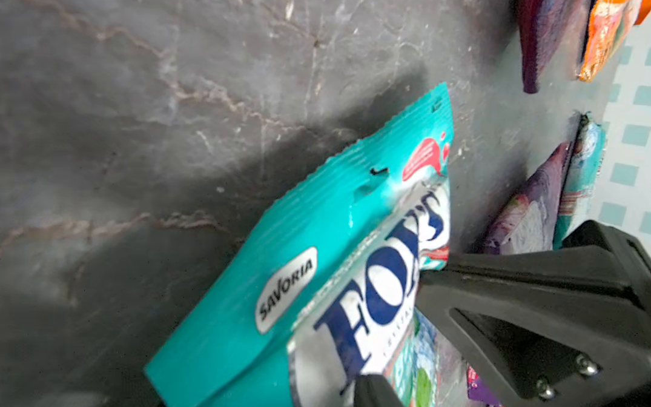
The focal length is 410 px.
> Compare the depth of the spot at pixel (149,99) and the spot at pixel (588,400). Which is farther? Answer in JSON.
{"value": "spot at pixel (588,400)"}
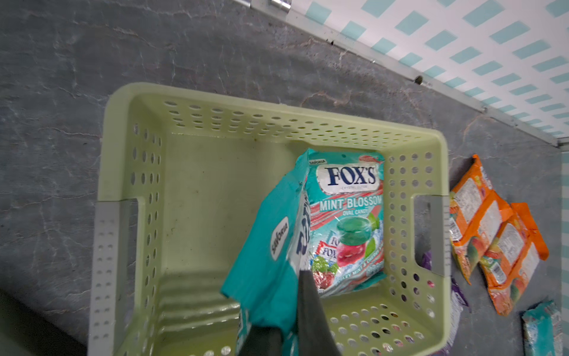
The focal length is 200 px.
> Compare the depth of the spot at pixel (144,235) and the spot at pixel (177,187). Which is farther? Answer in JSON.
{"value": "spot at pixel (177,187)"}
